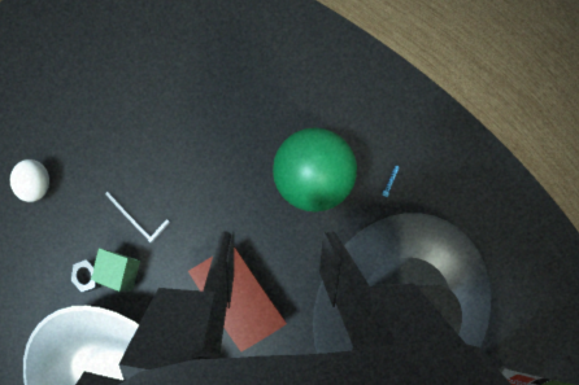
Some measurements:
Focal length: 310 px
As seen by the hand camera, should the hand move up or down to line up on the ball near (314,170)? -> Up.
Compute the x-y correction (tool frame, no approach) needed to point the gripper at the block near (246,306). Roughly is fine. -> Left 17 mm; down 85 mm.
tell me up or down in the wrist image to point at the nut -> Down.
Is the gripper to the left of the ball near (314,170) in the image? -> Yes.
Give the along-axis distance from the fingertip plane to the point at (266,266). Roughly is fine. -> 113 mm.
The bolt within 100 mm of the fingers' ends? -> No.
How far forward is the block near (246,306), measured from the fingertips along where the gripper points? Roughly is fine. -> 78 mm.
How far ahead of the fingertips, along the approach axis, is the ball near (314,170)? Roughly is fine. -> 88 mm.
